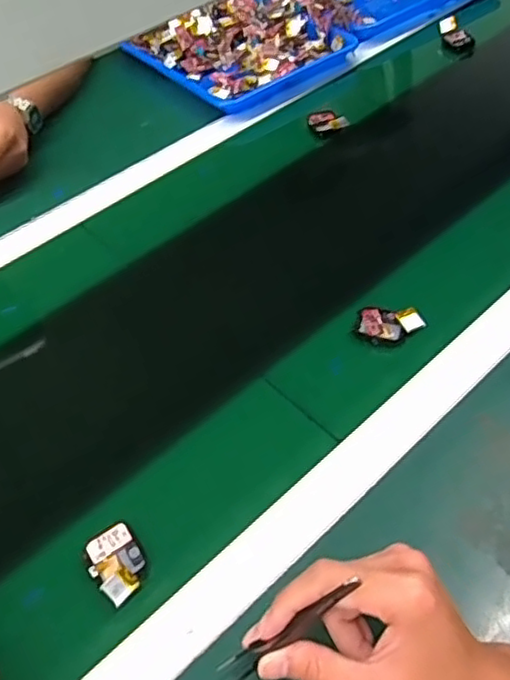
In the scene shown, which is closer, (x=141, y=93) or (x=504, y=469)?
(x=504, y=469)

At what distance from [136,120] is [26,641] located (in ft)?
2.06

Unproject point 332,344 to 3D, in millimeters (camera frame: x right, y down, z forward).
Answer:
(69, 3, 568)

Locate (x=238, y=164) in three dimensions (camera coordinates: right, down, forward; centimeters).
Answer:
(-2.1, -22.0, 78.7)

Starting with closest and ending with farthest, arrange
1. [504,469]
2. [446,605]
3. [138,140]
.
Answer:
[446,605], [504,469], [138,140]

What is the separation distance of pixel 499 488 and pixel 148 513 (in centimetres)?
26.5

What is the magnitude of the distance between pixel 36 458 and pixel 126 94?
1.698 feet

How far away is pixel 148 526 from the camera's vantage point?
0.48 metres

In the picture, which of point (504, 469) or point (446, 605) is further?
point (504, 469)

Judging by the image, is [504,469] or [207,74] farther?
[207,74]

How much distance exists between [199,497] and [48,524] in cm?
46.7

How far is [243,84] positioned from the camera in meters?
0.85

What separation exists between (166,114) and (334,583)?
665 millimetres

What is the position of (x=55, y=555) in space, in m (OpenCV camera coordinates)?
(-0.146, 0.157, 0.469)

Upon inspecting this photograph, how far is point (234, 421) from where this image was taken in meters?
0.54

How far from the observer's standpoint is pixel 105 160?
786 mm

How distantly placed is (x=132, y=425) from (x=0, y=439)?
0.18 metres

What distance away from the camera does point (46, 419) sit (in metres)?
0.89

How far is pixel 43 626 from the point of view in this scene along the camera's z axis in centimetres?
43.2

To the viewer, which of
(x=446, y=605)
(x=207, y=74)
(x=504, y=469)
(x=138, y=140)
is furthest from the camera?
(x=207, y=74)

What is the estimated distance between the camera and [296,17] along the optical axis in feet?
3.04

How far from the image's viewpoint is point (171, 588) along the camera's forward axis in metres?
0.45

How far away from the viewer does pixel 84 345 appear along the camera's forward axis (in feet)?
2.94
